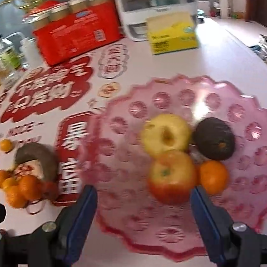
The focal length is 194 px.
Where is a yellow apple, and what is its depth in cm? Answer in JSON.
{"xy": [165, 135], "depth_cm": 26.1}
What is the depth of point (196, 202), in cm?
10.3
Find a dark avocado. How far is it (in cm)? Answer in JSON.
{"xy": [212, 138], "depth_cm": 23.0}
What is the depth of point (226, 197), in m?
0.222
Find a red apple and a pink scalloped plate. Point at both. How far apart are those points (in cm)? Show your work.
Red apple: at (171, 177), depth ≈ 21.4 cm
Pink scalloped plate: at (266, 122), depth ≈ 23.0 cm
Offset across the image ≈ 15.4 cm
Depth offset = 23.0 - 21.4 = 1.6 cm
Total distance = √(offset across the image² + depth offset²) = √(15.4² + 1.6²) = 15.5 cm
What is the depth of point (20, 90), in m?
0.560
